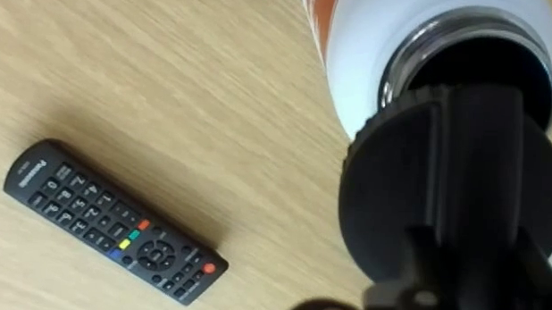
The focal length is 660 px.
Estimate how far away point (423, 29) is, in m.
0.216
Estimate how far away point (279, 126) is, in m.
0.460
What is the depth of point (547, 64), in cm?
21.7
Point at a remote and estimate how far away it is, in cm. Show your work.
Position in the image: (52, 182)
Endpoints: (18, 158), (212, 282)
Size in the image = sqrt((212 - 18)^2 + (282 - 158)^2) = 230 px
Physical size ≈ 15.5 cm
Depth = focal length * physical size / size in the image = 660 * 15.5 / 230 = 44.5 cm
